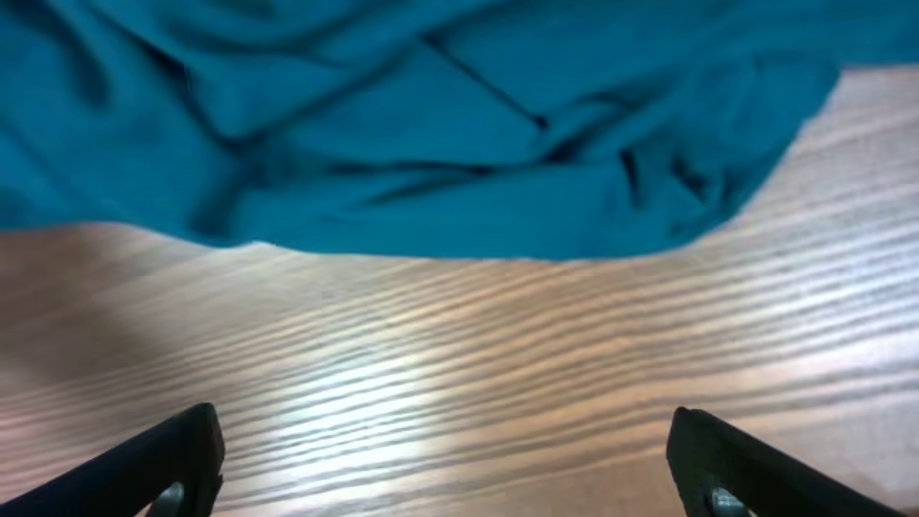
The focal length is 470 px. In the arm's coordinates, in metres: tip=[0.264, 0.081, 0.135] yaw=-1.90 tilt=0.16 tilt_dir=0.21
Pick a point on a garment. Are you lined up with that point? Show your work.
Garment: at (428, 128)
Spot straight below the gripper: (480, 249)
Offset right in the picture ≈ -0.024 m
Offset up in the picture ≈ 0.056 m
Picture right, in the arm's axes = (cos(yaw), sin(yaw)) = (cos(-1.90), sin(-1.90)) = (-0.323, -0.946)
Picture up, in the arm's axes = (-sin(yaw), cos(yaw)) = (0.946, -0.323)
Move = offset right × picture right + offset up × picture up = -0.024 × (-0.323, -0.946) + 0.056 × (0.946, -0.323) = (0.061, 0.005) m
New position = tip + move = (0.264, 0.081) + (0.061, 0.005) = (0.325, 0.086) m
Distance to move = √(0.061² + 0.005²) = 0.061 m
Lined up (within 0.02 m)? 0.061 ≥ 0.02, so no
